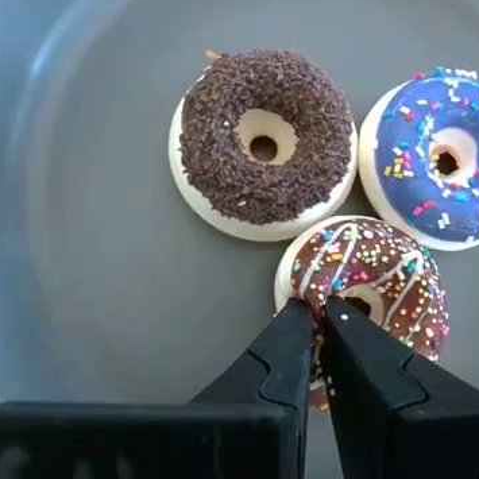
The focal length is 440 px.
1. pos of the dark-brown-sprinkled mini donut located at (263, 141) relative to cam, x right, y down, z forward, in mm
(1, -27, 118)
